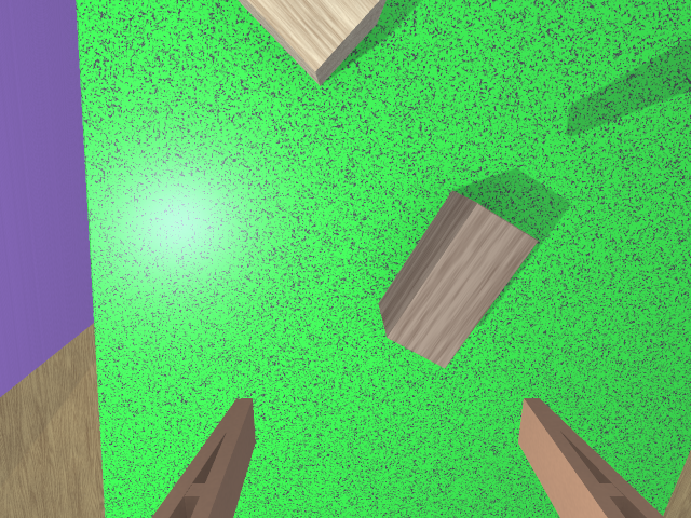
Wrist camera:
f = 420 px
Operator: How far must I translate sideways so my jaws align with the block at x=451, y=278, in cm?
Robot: 5.8 cm to the right.
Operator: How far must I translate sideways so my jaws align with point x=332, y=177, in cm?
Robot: 2.0 cm to the left.
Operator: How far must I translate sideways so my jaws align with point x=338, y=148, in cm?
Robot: 1.6 cm to the left.
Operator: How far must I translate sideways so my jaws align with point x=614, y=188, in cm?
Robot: 19.2 cm to the right.
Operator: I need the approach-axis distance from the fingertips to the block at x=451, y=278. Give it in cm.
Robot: 17.1 cm.
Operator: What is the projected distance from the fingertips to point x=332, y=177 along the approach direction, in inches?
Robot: 9.0 in.
